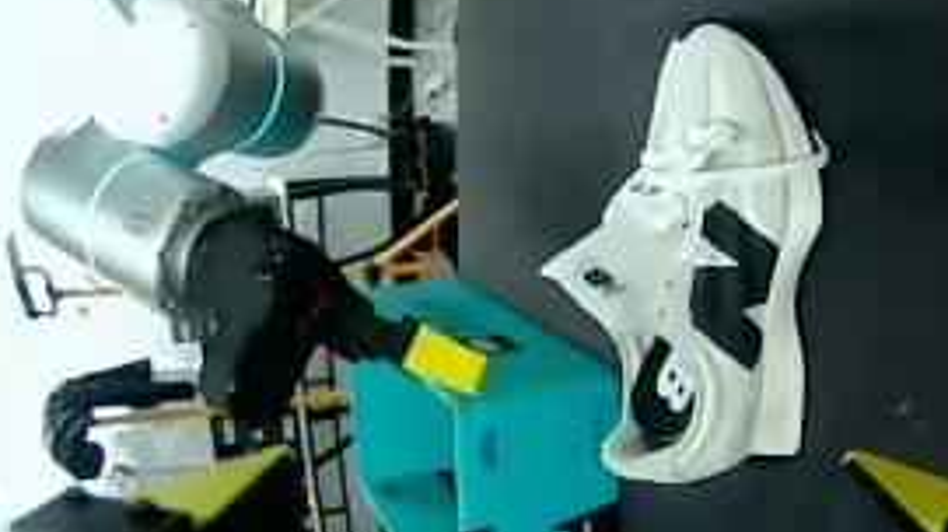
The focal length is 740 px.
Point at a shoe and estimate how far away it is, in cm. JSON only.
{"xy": [687, 274], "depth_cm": 41.4}
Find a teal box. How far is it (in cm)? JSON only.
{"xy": [491, 488], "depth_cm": 58.2}
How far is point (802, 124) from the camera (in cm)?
42.1
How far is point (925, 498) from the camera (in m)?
0.081
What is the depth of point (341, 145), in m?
3.305
